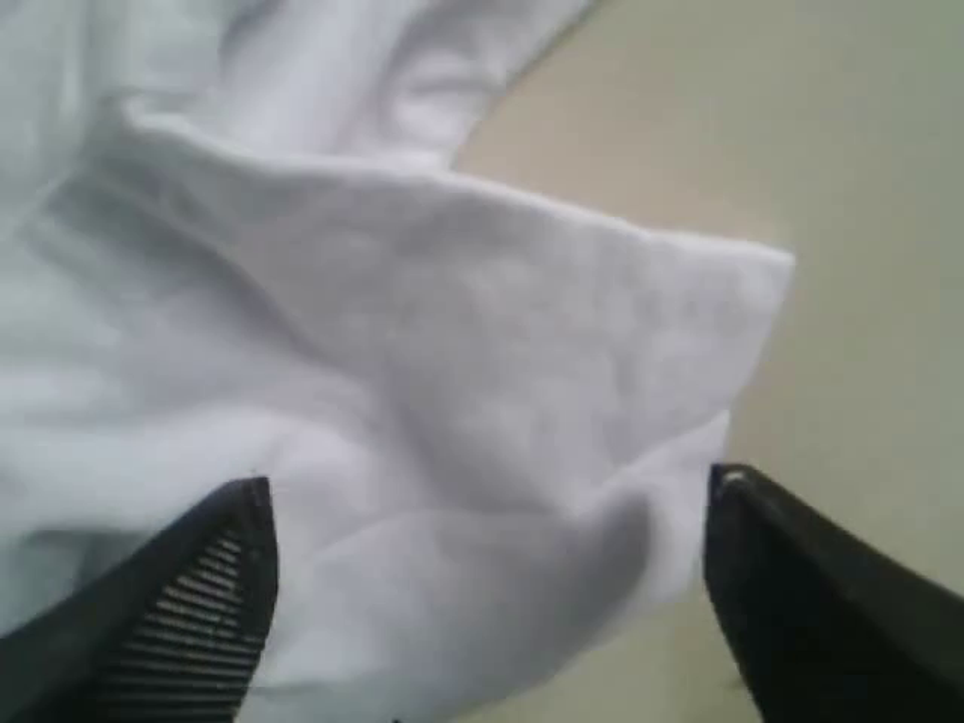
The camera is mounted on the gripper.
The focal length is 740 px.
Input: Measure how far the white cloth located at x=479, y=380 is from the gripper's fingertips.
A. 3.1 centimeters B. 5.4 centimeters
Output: A. 3.1 centimeters
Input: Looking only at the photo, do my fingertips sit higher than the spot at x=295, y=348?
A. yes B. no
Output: B. no
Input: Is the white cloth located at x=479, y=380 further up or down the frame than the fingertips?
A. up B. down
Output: A. up
